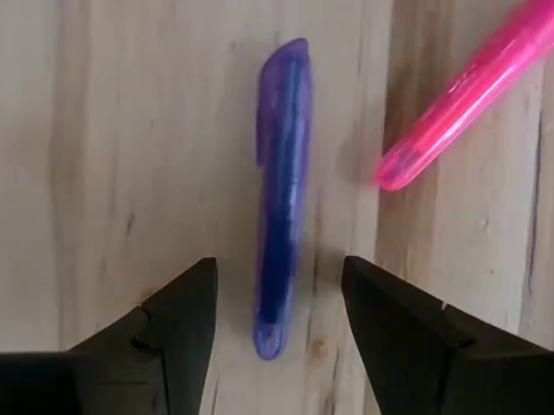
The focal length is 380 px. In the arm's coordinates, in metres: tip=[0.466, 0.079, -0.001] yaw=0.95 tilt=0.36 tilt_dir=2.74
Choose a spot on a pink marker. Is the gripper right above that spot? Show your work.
Pink marker: pixel (473, 93)
Going straight down, the gripper lands at: (285, 271)
Offset right in the picture ≈ 0.051 m
Offset up in the picture ≈ 0.050 m
Picture right, in the arm's axes = (cos(yaw), sin(yaw)) = (cos(0.95), sin(0.95)) = (0.582, 0.813)
Picture up, in the arm's axes = (-sin(yaw), cos(yaw)) = (-0.813, 0.582)
Move = offset right × picture right + offset up × picture up = 0.051 × (0.582, 0.813) + 0.050 × (-0.813, 0.582) = (-0.011, 0.071) m
Goal = tip + move = (0.466, 0.079) + (-0.011, 0.071) = (0.455, 0.150) m
Length of the move = √((-0.011)² + 0.071²) = 0.072 m
Lined up (within 0.02 m)? 0.072 ≥ 0.02, so no
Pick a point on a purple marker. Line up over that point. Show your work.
Purple marker: pixel (284, 197)
Going straight down, the gripper lands at: (285, 271)
Offset right in the picture ≈ 0.000 m
Offset up in the picture ≈ 0.022 m
Picture right, in the arm's axes = (cos(yaw), sin(yaw)) = (cos(0.95), sin(0.95)) = (0.582, 0.813)
Picture up, in the arm's axes = (-sin(yaw), cos(yaw)) = (-0.813, 0.582)
Move = offset right × picture right + offset up × picture up = 0.000 × (0.582, 0.813) + 0.022 × (-0.813, 0.582) = (-0.018, 0.013) m
Goal = tip + move = (0.466, 0.079) + (-0.018, 0.013) = (0.448, 0.092) m
Length of the move = √((-0.018)² + 0.013²) = 0.022 m
Lined up already (within 0.02 m)? 0.022 ≥ 0.02, so no
